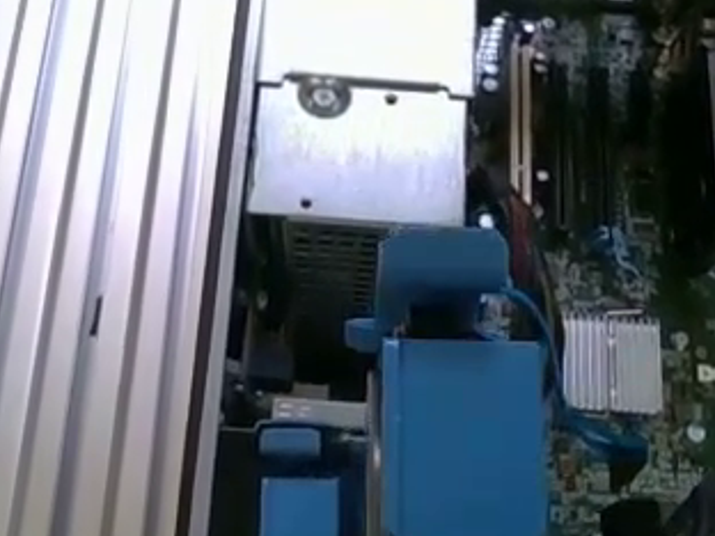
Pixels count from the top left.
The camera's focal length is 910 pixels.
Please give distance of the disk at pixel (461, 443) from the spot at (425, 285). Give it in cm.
2.2 cm

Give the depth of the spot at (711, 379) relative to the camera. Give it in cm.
40.5 cm

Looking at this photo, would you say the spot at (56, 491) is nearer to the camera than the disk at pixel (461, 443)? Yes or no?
no

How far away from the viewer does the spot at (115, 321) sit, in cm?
41.4 cm

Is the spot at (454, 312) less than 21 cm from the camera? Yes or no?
yes

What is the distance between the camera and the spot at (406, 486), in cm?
11.4 cm

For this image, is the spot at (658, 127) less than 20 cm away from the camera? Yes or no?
no

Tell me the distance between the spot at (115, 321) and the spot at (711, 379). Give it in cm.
27.1 cm

